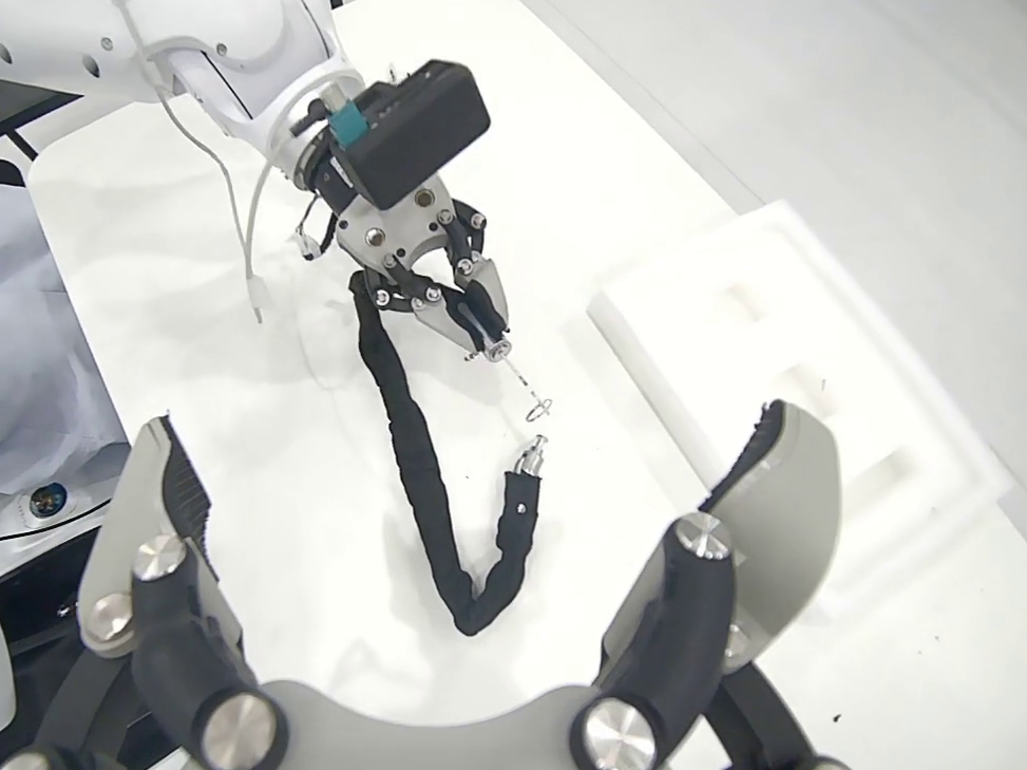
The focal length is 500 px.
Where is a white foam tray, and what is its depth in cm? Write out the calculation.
Pixel: (747, 315)
Edge pixels: (666, 250), (928, 557)
Size in pixels = sqrt((928 - 666)^2 + (557 - 250)^2) = 404 px
True size: about 31.6 cm
Depth = focal length * true size / size in pixels = 500 * 31.6 / 404 = 39.1 cm
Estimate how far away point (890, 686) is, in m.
0.35
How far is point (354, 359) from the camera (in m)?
0.45
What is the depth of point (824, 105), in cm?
131.4
